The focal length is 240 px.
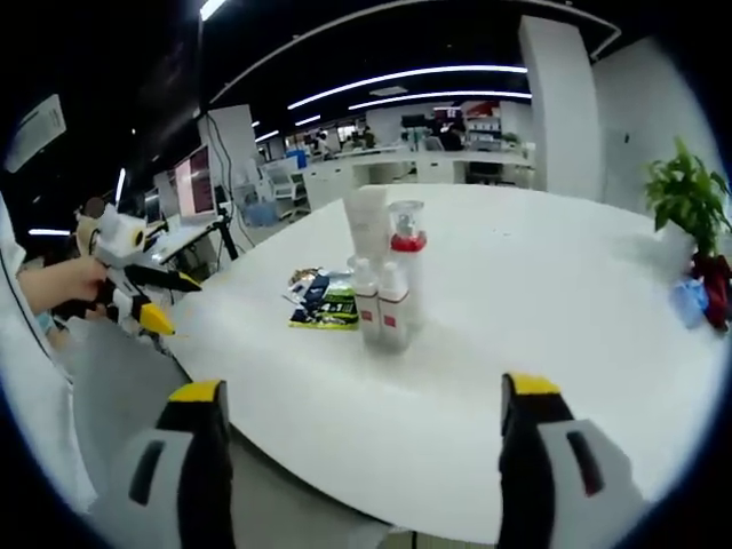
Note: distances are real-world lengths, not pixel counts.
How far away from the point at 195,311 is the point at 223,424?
505 millimetres

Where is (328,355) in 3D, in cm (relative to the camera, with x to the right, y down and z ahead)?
(-4.6, 10.9, 30.2)

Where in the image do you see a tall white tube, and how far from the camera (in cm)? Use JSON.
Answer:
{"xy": [367, 227], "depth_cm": 27.9}

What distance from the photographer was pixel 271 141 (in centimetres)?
475.6

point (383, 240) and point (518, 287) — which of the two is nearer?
point (383, 240)

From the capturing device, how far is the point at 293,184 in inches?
129.56

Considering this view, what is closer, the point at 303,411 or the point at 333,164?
the point at 303,411

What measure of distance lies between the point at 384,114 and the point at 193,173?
18.046 feet

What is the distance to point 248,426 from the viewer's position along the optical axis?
214 millimetres

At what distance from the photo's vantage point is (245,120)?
3.83 meters

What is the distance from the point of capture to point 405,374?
0.26m

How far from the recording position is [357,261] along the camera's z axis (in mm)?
260

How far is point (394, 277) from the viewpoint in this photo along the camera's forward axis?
0.800ft

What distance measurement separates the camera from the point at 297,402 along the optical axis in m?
0.24

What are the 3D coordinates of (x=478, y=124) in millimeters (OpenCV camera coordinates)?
(2485, -3224, 4021)

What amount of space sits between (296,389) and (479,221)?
23.84 inches

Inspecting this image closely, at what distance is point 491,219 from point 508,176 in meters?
2.67

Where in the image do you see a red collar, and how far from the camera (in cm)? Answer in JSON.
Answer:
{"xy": [407, 243], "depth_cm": 25.9}

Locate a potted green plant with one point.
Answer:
(686, 200)
